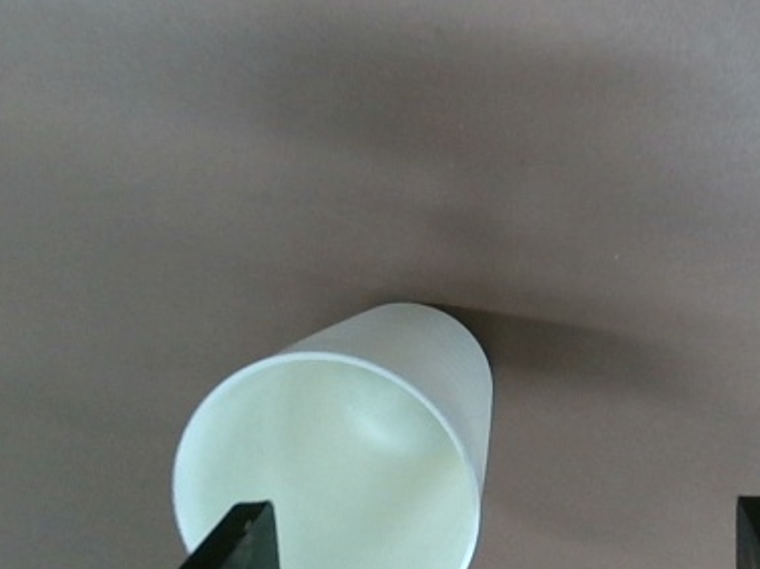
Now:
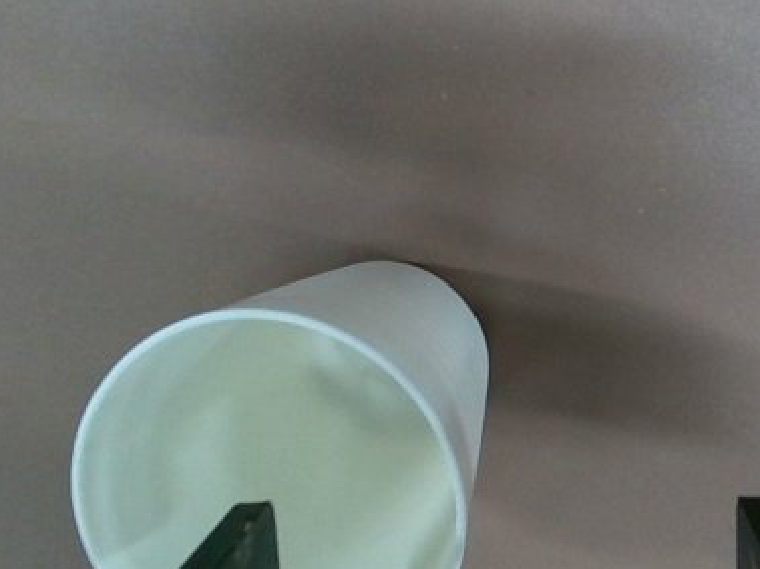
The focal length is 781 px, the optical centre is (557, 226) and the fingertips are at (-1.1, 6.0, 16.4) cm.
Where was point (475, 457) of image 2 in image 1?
[484, 462]
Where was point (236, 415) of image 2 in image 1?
[289, 438]
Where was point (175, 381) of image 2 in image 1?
[244, 415]
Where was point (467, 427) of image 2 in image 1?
[479, 435]
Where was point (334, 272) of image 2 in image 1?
[362, 314]
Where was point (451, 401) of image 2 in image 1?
[466, 415]
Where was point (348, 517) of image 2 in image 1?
[379, 515]
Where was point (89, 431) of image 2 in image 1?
[184, 460]
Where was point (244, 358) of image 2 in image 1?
[294, 393]
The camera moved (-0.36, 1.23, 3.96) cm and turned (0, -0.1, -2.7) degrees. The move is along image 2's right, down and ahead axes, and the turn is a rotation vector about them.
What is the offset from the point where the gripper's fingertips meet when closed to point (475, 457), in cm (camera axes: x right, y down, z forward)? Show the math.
Same point in image 1: (484, 462)
Lens distortion: small
With the camera's turn undone = (484, 462) rotated by (0, 0.1, 2.7) degrees = (474, 458)
Disparity in x = 474 - 475 = -1 px, too small to triangulate
Estimated depth ≈ 16.8 cm
Right of the camera = (x - centre x) · depth / focal length = (475 - 557) · 16.8 / 781 = -1.8 cm
Down from the camera = (y - centre y) · depth / focal length = (457 - 226) · 16.8 / 781 = 5.0 cm
Offset = (right, down, depth) - fingertips = (-1.8, 5.0, 16.8) - (-1.1, 6.0, 16.4) = (-0.7, -1.0, 0.4) cm
If I closed now, would that point be between the fingertips? maybe
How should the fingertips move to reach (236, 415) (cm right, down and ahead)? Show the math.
Same point in image 1: (289, 438)
Lens distortion: small
With the camera's turn undone = (289, 438) rotated by (0, 0.1, 2.7) degrees = (281, 425)
Disparity in x = 281 - 236 = 45 px
Pixels from centre = 281 - 557 = -276 px
Depth = (focal length · move right - pixels from centre · move ahead) / disparity = (781 · (-0.36) - (-276) · 3.96) / 45 = (-281.16 - (-1092.96)) / 45 = 811.8 / 45 = 18.0 cm
Right of the camera = (x - centre x) · depth / focal length = (236 - 557) · 18.0 / 781 = -7.4 cm
Down from the camera = (y - centre y) · depth / focal length = (415 - 226) · 18.0 / 781 = 4.4 cm
Offset = (right, down, depth) - fingertips = (-7.4, 4.4, 18.0) - (-1.1, 6.0, 16.4) = (-6.3, -1.6, 1.6) cm
If I closed now, would that point be between the fingertips? no
